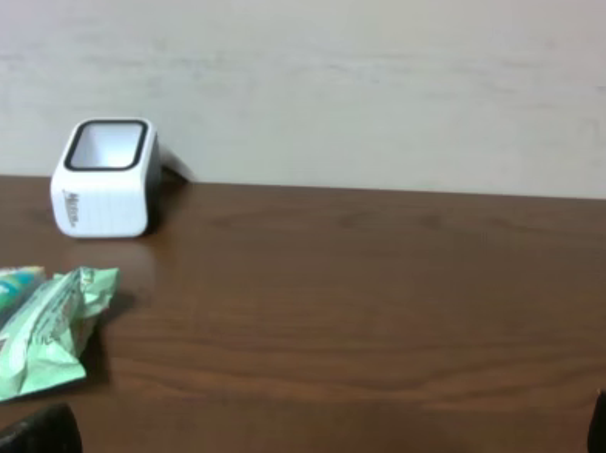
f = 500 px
**Depth to the teal packet near [30, 359], please.**
0.298 m.

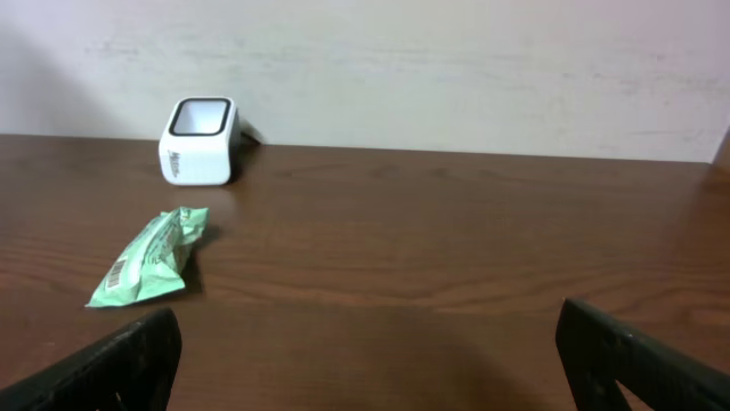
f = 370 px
**Depth to the green packet, please.**
0.298 m.

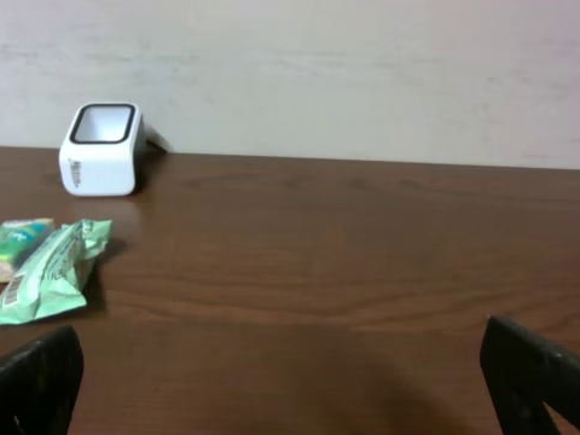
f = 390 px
**Depth to the green packet near [42, 291], please.**
0.298 m.

